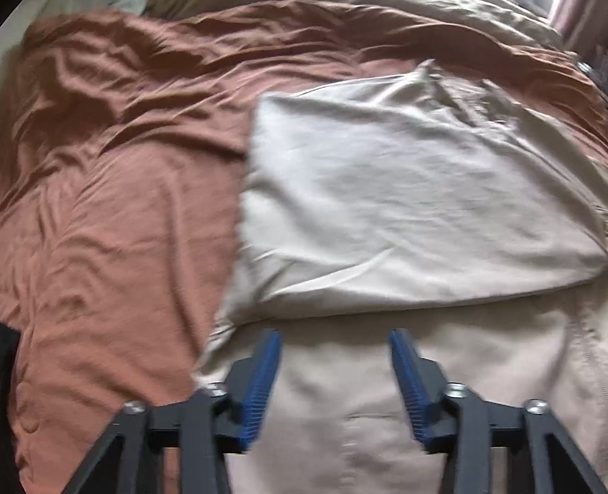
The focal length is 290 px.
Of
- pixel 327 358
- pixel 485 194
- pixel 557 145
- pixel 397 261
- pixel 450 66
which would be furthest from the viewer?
pixel 450 66

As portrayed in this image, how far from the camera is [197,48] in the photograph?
404mm

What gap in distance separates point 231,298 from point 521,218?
289mm

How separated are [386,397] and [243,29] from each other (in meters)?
0.648

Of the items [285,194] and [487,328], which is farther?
[285,194]

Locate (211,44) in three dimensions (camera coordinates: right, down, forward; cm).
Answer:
(-19.0, -39.4, 43.1)

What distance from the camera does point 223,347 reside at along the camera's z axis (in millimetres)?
179

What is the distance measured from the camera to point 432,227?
234 millimetres

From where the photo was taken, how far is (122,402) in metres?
0.157

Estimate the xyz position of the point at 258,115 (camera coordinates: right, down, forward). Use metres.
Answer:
(-0.056, -0.155, 0.308)

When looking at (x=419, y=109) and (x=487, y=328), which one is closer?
(x=487, y=328)

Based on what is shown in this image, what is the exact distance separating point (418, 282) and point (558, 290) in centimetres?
16.3

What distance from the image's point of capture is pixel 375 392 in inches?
6.25

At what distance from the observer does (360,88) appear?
0.351 metres

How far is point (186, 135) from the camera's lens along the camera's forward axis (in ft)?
1.006

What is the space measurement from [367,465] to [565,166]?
49.8 centimetres

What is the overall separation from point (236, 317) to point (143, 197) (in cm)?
17.6

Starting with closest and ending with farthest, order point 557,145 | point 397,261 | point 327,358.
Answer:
1. point 327,358
2. point 397,261
3. point 557,145

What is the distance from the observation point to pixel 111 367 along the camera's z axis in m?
0.170

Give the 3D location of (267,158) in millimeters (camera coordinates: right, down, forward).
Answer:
(-35, -85, 263)

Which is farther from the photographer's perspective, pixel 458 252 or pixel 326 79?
pixel 326 79

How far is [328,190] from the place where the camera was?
0.816ft

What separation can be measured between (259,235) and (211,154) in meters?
0.142
